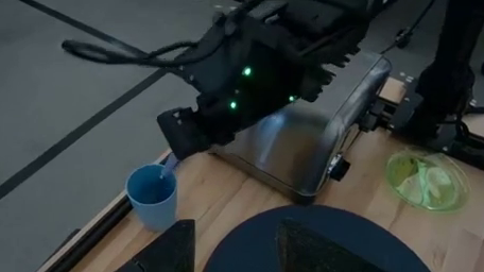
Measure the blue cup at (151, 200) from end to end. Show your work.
Physical size ≈ 10.9 cm
Opposite edges: (151, 165), (151, 230)
Apparent size = 230 - 165 = 65 px
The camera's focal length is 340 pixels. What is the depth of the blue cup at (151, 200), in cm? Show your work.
Depth = focal length · physical size / apparent size = 340 · 10.9 / 65 = 57.0 cm
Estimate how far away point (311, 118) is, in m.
0.512
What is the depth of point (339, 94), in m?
0.527
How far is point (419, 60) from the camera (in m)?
2.365
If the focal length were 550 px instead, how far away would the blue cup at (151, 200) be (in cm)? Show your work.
Depth = focal length · physical size / apparent size = 550 · 10.9 / 65 = 92.2 cm
